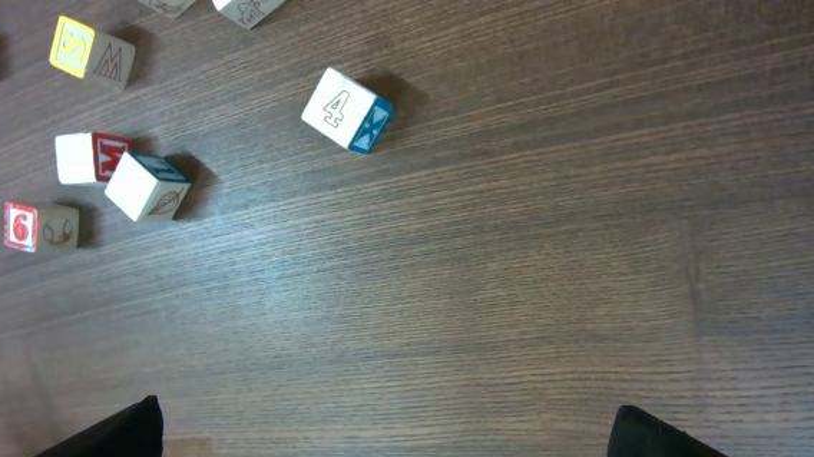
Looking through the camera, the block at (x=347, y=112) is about 22.8 centimeters away.
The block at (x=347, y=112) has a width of 3.9 centimeters.
